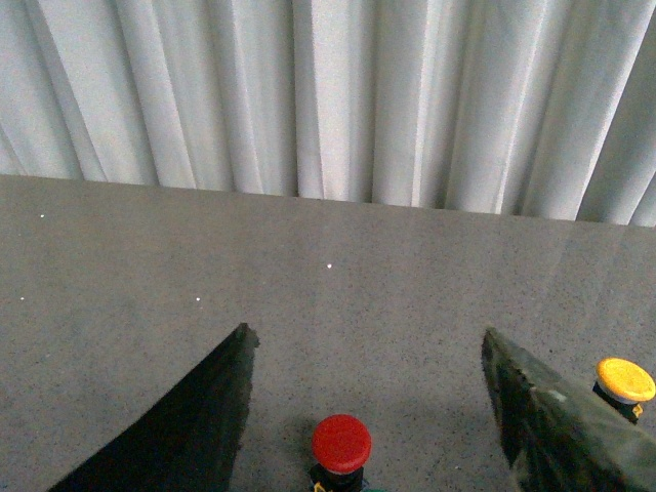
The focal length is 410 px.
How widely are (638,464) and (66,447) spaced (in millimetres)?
400

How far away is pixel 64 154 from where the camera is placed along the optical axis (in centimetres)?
76.7

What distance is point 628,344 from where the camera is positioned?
0.423 metres

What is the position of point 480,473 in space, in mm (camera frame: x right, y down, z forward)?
(116, 168, 309)

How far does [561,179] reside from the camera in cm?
63.2

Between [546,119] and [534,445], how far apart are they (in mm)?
656

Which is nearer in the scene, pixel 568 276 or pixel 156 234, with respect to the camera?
pixel 568 276

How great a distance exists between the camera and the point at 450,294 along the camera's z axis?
50.3 cm

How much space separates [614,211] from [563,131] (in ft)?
0.549

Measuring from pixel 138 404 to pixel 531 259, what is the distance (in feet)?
1.691

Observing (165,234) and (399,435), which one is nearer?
(399,435)

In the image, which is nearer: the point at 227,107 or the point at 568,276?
the point at 568,276

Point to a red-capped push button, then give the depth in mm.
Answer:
[340, 447], 250 mm

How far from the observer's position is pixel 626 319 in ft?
1.505

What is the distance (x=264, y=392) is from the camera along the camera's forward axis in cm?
38.0

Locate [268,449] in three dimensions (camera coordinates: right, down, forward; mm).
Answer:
(-48, 160, 330)

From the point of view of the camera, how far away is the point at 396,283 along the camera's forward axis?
525mm

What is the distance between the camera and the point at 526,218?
68.5cm
